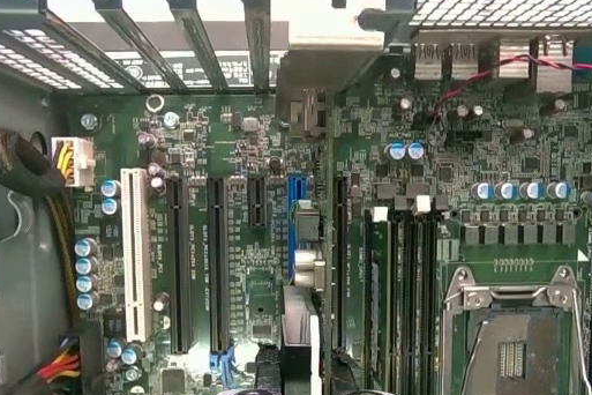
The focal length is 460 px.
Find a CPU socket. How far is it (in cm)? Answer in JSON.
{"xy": [511, 360], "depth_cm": 24.5}
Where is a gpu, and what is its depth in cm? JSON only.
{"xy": [302, 378], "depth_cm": 12.8}
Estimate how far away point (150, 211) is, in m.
0.234
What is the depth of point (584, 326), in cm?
24.5
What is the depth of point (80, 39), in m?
0.151
